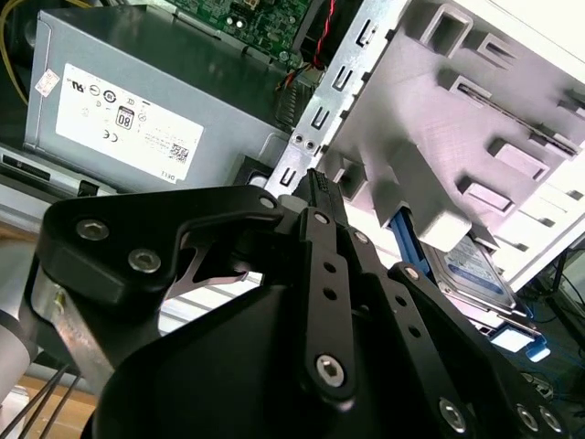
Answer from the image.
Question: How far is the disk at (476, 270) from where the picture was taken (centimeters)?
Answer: ~32 centimeters

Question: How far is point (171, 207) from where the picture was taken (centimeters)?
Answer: ~9 centimeters

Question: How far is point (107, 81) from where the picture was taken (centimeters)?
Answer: ~19 centimeters

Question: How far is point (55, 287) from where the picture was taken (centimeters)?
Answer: ~7 centimeters

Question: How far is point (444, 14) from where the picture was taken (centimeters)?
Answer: ~28 centimeters

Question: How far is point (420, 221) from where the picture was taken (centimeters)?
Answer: ~26 centimeters

